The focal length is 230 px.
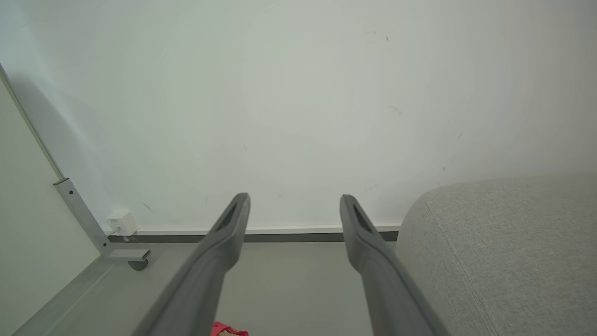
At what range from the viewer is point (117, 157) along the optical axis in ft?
2.620

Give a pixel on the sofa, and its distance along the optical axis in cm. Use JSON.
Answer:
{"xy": [504, 253], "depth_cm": 25.3}

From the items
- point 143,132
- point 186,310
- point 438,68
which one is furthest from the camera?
point 143,132

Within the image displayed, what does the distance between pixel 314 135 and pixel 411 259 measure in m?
0.399

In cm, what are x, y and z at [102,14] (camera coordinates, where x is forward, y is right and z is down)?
(60.3, -52.3, -41.0)

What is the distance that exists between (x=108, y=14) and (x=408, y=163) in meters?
0.902

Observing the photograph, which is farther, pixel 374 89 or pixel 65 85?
pixel 65 85

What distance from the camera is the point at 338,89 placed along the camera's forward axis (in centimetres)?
59.3

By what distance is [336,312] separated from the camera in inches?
22.19

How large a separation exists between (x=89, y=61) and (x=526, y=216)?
106.2 cm

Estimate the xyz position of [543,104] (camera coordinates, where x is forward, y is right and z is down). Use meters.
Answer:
(0.525, 0.577, -0.151)

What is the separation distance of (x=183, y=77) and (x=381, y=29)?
1.712 feet

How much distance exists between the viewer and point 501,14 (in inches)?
18.69

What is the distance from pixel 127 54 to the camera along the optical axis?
0.640 metres

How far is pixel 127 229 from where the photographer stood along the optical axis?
888 millimetres

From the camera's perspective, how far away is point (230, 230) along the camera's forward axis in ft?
0.272

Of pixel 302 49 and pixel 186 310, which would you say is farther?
pixel 302 49

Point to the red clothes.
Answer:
(222, 331)

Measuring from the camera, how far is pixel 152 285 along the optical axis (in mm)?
742
